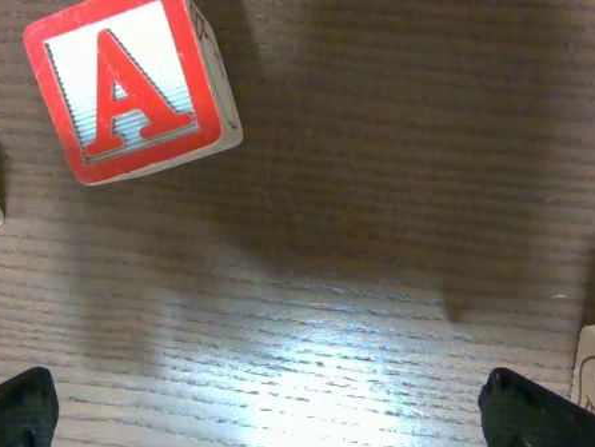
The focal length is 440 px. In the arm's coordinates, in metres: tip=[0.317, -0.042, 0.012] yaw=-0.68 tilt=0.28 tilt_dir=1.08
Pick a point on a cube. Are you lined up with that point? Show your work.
Cube: pixel (132, 86)
Where the gripper would land: (265, 349)
Offset right in the image ~ -0.023 m
Offset up in the image ~ 0.064 m
Image right, in the arm's axes = (cos(yaw), sin(yaw)) = (cos(-0.68), sin(-0.68)) = (0.778, -0.629)
Image up, in the arm's axes = (-sin(yaw), cos(yaw)) = (0.629, 0.778)
Move = offset right * image right + offset up * image up = -0.023 * (0.778, -0.629) + 0.064 * (0.629, 0.778) = (0.022, 0.064) m
Goal = tip + move = (0.317, -0.042) + (0.022, 0.064) = (0.339, 0.022) m
Length of the move = sqrt(0.022**2 + 0.064**2) = 0.068 m
Lined up (within 0.02 m)? 0.068 >= 0.02, so no
